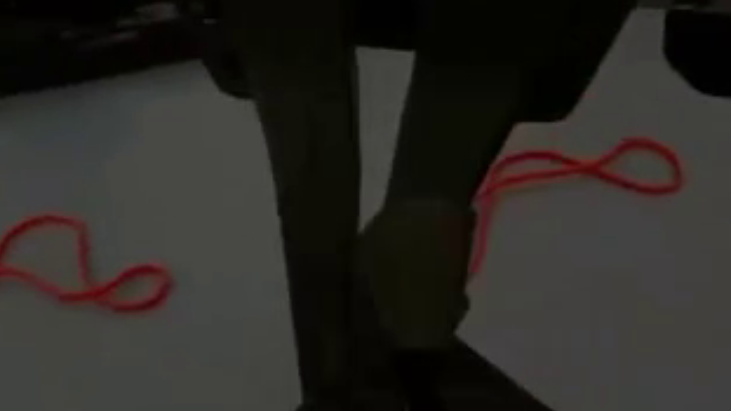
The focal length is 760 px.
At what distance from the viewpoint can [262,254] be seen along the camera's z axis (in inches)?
12.05

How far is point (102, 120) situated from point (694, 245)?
274mm

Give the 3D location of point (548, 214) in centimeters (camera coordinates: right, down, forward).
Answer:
(7.6, 0.4, 31.9)

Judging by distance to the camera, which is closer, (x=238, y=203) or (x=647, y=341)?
(x=647, y=341)

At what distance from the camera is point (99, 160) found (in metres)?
0.35

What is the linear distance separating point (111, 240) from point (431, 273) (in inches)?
9.31

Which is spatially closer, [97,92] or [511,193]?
[511,193]

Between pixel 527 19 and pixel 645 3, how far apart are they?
0.112 feet

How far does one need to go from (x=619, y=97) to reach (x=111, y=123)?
24.8 centimetres

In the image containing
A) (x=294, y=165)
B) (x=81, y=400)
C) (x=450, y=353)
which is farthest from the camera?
(x=81, y=400)

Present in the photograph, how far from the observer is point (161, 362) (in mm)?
271

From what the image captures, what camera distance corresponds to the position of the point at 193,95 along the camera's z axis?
0.38 metres

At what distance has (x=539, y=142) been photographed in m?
0.35

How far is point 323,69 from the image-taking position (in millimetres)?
117

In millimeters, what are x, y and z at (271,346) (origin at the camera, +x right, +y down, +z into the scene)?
(-34, 51, 275)

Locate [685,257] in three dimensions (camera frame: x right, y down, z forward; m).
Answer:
(0.125, 0.020, 0.302)

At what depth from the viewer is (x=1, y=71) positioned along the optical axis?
0.38 meters

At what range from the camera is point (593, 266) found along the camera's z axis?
29.9 cm

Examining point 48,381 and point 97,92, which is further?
point 97,92

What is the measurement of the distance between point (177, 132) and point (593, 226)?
0.20 meters

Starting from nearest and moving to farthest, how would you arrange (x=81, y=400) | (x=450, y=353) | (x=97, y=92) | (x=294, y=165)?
1. (x=450, y=353)
2. (x=294, y=165)
3. (x=81, y=400)
4. (x=97, y=92)

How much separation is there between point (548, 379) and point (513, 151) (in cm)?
12.0

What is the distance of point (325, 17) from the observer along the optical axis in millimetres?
115
